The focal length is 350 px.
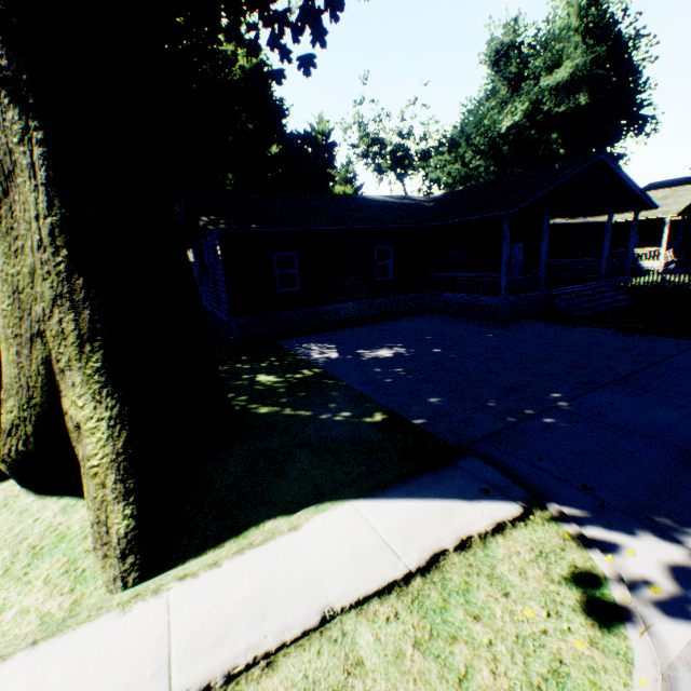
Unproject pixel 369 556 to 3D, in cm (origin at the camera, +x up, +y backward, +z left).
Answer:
(-228, -373, -26)

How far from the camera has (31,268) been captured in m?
4.73

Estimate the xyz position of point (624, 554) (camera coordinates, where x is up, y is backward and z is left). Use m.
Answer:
(-2.18, -3.61, -2.92)

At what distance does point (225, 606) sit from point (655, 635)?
12.4 ft

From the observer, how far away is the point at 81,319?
14.7 ft

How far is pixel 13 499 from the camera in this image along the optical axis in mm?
5316

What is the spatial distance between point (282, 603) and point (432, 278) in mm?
16370

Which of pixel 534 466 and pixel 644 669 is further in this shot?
pixel 534 466

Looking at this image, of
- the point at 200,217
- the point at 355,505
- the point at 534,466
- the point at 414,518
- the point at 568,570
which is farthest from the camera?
the point at 200,217

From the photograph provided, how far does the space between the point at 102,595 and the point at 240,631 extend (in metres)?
1.71

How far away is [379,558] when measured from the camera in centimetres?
370

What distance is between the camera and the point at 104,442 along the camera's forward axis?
165 inches

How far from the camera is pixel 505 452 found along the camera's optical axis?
5.51 m

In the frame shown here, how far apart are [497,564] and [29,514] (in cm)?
624

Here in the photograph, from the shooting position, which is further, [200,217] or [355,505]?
[200,217]

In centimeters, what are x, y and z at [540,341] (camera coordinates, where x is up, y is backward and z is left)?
(13, -1159, -654)

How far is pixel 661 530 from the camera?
152 inches

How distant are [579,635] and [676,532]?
202 cm

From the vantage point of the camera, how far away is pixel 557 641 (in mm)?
2811

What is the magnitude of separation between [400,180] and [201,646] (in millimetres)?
61158

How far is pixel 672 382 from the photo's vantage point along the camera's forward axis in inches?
300

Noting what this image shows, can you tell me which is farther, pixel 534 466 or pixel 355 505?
pixel 534 466

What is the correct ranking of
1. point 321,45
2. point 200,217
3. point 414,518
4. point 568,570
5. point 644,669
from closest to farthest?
point 644,669 → point 568,570 → point 414,518 → point 200,217 → point 321,45
